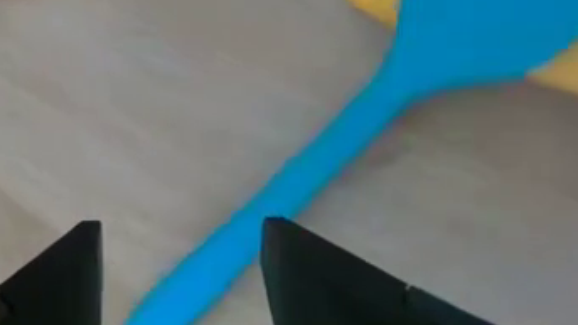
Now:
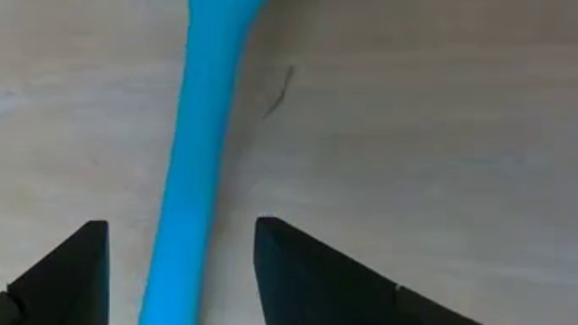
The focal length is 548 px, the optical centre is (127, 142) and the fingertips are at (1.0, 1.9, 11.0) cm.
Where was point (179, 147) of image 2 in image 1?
[296, 165]
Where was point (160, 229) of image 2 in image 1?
[236, 217]
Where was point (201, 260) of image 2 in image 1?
[255, 252]
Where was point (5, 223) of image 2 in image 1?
[93, 153]
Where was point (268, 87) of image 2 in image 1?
[386, 150]
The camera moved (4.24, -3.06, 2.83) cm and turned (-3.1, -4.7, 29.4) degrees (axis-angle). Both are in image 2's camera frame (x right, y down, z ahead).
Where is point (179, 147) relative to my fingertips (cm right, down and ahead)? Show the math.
Same point in image 1: (296, 165)
Lens distortion: small
With the camera's turn undone = (296, 165) rotated by (3.1, 4.7, -29.4) degrees = (327, 37)
Disparity in x = 327 - 179 = 148 px
Pixels from centre = 327 - 127 = 200 px
Depth = (focal length · move right - pixels from centre · move ahead) / disparity = (548 · 4.24 - 200 · 2.83) / 148 = (2323.52 - 566) / 148 = 1757.52 / 148 = 11.9 cm
Right of the camera = (x - centre x) · depth / focal length = (179 - 127) · 11.9 / 548 = 1.1 cm
Down from the camera = (y - centre y) · depth / focal length = (147 - 142) · 11.9 / 548 = 0.1 cm
From the fingertips = (right, down, depth) - fingertips = (1.1, 0.1, 11.9) - (1.0, 1.9, 11.0) = (0.1, -1.8, 0.9) cm
Between the fingers? maybe
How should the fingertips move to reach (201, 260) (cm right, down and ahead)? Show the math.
Same point in image 1: (255, 252)
Lens distortion: small
With the camera's turn undone = (255, 252) rotated by (3.1, 4.7, -29.4) degrees = (332, 136)
Disparity in x = 332 - 201 = 131 px
Pixels from centre = 332 - 127 = 205 px
Depth = (focal length · move right - pixels from centre · move ahead) / disparity = (548 · 4.24 - 205 · 2.83) / 131 = (2323.52 - 580.15) / 131 = 1743.37 / 131 = 13.3 cm
Right of the camera = (x - centre x) · depth / focal length = (201 - 127) · 13.3 / 548 = 1.8 cm
Down from the camera = (y - centre y) · depth / focal length = (260 - 142) · 13.3 / 548 = 2.9 cm
From the fingertips = (right, down, depth) - fingertips = (1.8, 2.9, 13.3) - (1.0, 1.9, 11.0) = (0.8, 1.0, 2.3) cm
Between the fingers? no
